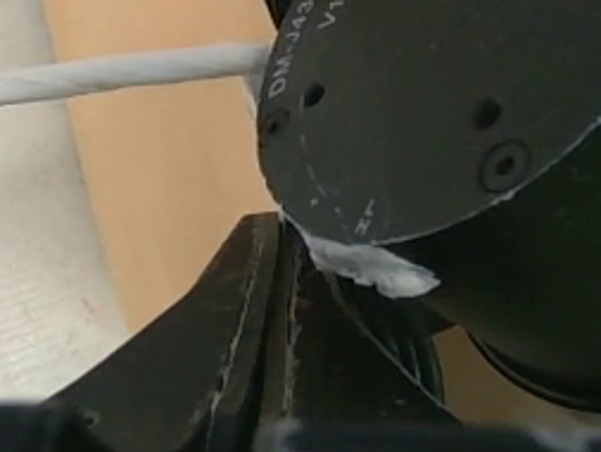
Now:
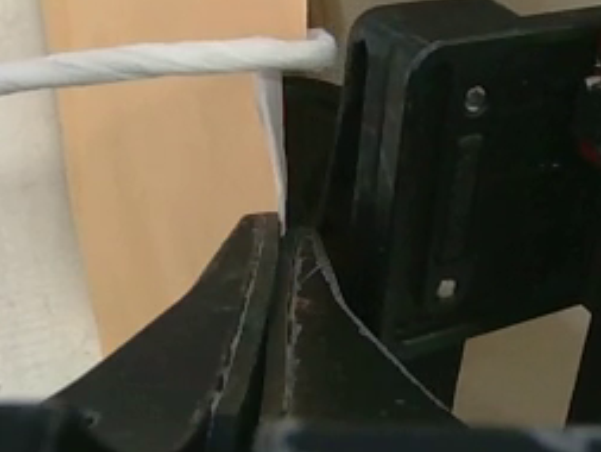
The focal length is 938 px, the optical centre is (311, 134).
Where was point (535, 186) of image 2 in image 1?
moved
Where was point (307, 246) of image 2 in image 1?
on the gripper
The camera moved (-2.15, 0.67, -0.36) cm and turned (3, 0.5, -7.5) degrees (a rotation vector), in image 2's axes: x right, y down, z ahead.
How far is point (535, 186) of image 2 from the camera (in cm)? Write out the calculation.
Match in image 1: it moved, so can't triangulate
Depth by eye ≈ 13.5 cm
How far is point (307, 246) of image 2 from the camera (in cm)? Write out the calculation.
Match in image 1: it moves with the camera, so can't triangulate
Depth by eye ≈ 12.9 cm
